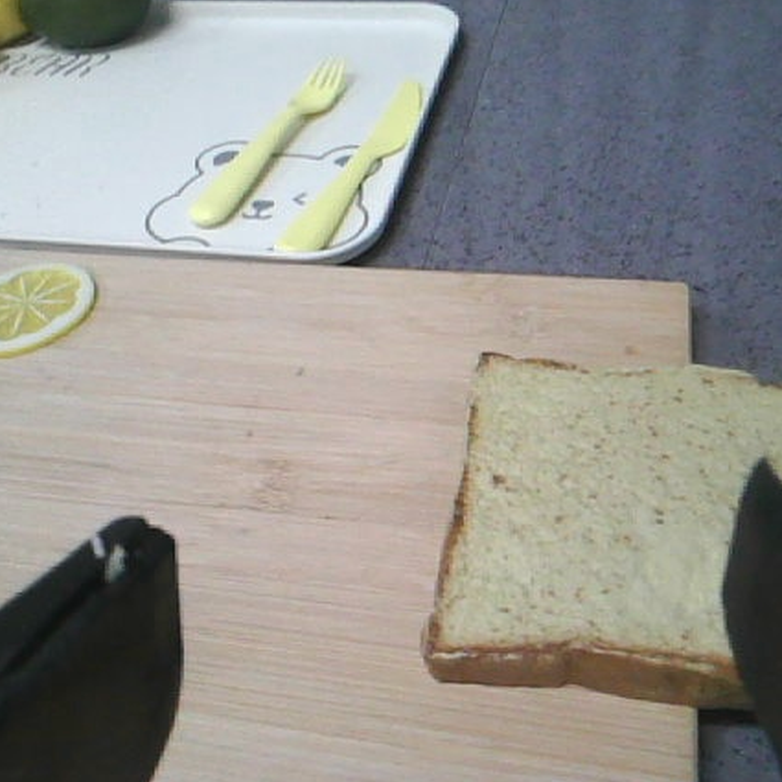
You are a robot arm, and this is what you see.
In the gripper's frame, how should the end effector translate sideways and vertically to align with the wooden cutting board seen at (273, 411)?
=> The alignment correction needed for the wooden cutting board seen at (273, 411) in the end effector's frame is 63mm left and 79mm down.
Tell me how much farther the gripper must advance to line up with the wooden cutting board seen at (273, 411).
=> Along the tool axis, the wooden cutting board seen at (273, 411) sits beyond the tool tip by 211mm.
